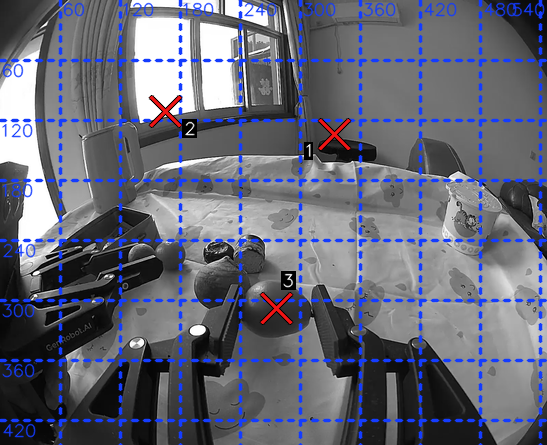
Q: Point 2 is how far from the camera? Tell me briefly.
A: Approximately 3.6 ft.
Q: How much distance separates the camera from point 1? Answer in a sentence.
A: I'd say 7.3 ft.
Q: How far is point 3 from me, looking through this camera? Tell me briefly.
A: Depth: 0.3 ft.
